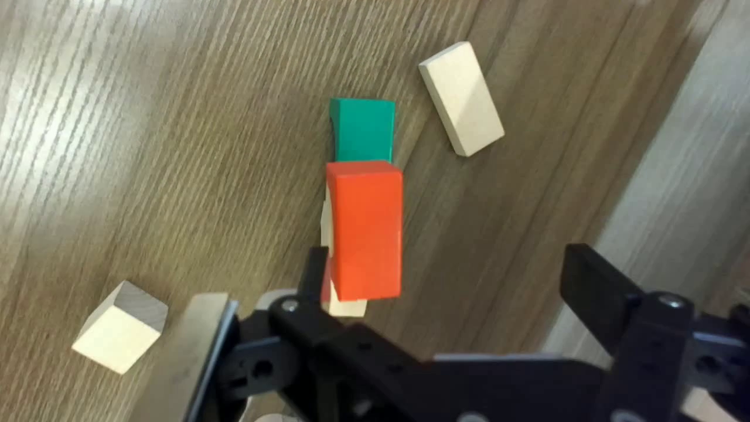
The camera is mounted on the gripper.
[request] Could you tell me how long the pale block at [452, 71] is in the real world? (in cm)
[reply] 6.1 cm
[request] Find the real distance, not the image one, between the green block at [363, 118] and the orange block at [365, 182]. (in cm)
[reply] 4.7 cm
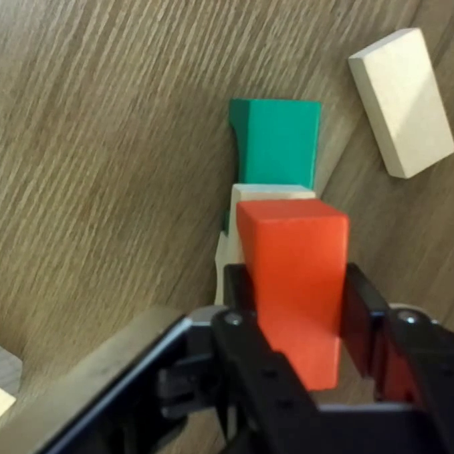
[request] Find the real distance, not the image one, between the pale block at [390, 65] and the orange block at [292, 229]. (in cm)
[reply] 10.4 cm
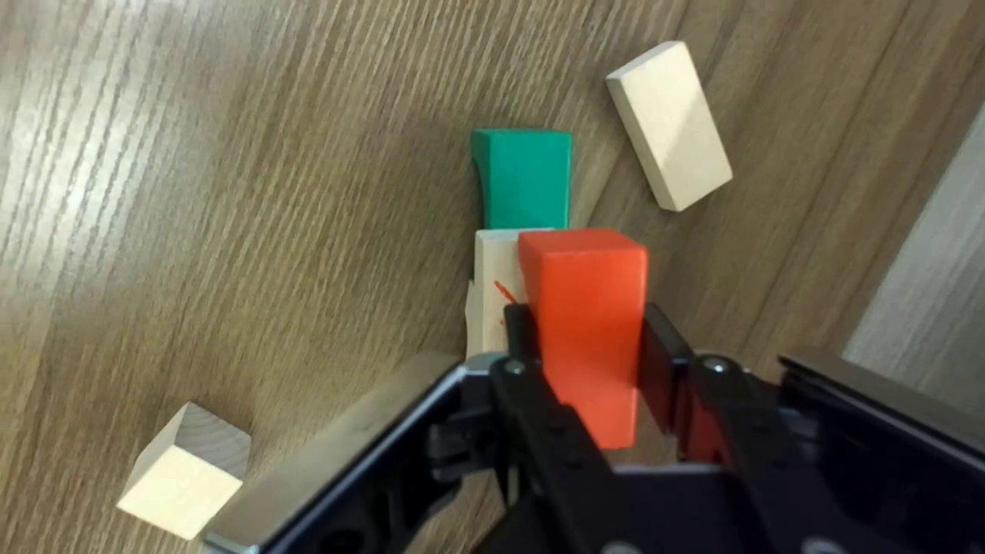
[request] Find the real distance, not the image one, between the green block at [521, 156] and the orange block at [582, 264]. (in cm)
[reply] 5.6 cm
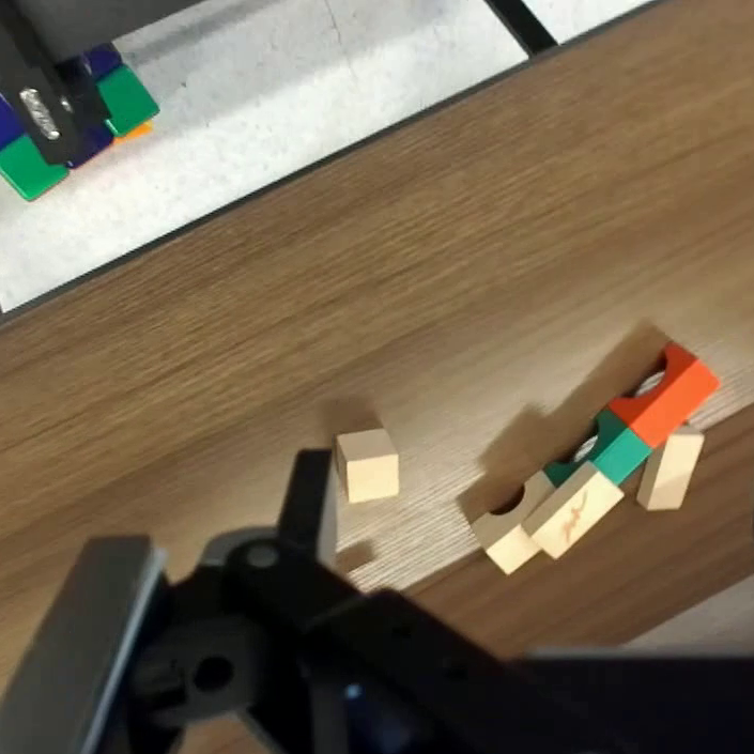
[request] Find the real distance, not the image one, between the green block at [134, 108] and the pale block at [585, 495]. (in cm)
[reply] 79.1 cm
